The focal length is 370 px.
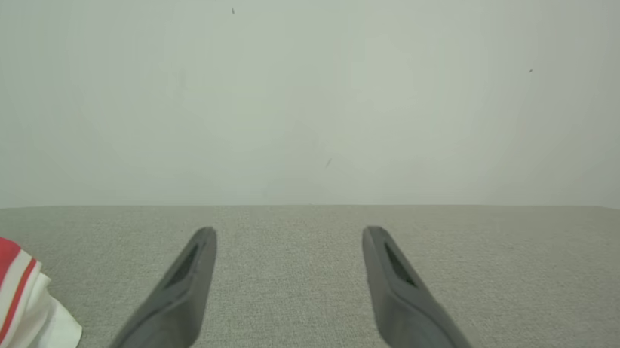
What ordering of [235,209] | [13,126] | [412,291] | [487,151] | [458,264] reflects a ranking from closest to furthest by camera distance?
[412,291], [458,264], [235,209], [13,126], [487,151]

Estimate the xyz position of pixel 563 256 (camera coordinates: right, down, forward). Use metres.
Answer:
(0.265, 0.087, 0.390)

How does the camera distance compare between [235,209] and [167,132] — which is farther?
[167,132]

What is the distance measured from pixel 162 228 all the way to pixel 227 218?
71 mm

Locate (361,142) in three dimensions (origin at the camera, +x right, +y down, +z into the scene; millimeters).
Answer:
(93, -56, 689)

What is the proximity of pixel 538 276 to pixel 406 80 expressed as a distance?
0.419 metres

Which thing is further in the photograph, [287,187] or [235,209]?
[287,187]

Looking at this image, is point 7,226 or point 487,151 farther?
point 487,151

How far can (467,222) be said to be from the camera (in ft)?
1.492

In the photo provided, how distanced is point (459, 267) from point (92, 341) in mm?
307

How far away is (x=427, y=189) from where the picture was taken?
750mm

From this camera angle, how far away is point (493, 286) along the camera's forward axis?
31.8 cm

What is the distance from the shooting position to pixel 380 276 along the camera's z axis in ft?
0.277

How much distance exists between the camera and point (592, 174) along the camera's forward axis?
2.718 ft

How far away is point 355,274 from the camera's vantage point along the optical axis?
31.1 cm

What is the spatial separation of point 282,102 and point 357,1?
7.87 inches

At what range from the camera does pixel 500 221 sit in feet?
1.559

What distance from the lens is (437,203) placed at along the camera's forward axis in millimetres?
767

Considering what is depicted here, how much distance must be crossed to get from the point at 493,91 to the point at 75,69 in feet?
2.370

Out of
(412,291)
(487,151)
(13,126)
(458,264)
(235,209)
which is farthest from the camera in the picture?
(487,151)

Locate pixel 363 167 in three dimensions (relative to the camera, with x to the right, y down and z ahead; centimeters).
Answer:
(10.0, -1.1, 70.6)

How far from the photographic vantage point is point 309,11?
0.603 meters

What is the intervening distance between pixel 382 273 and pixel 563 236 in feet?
1.526
